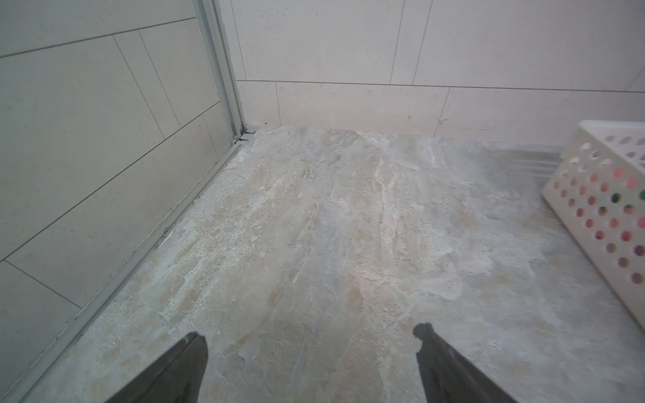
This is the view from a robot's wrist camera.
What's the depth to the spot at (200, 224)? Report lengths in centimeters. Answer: Somewhere near 26.6 cm.
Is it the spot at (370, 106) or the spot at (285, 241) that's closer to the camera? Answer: The spot at (285, 241), I think.
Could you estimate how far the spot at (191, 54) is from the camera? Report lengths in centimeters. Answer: 36.1 cm, roughly.
